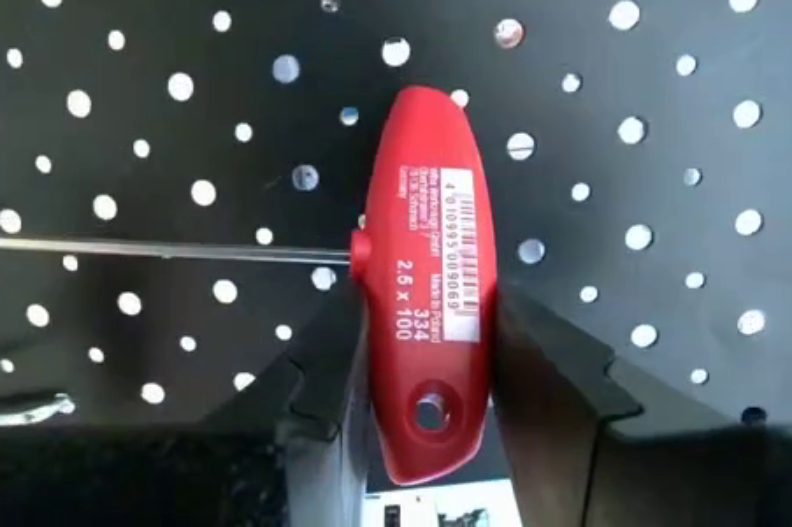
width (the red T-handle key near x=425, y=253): 2 cm
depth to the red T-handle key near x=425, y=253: 10 cm
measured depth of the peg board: 12 cm
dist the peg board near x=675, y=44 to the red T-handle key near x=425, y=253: 8 cm
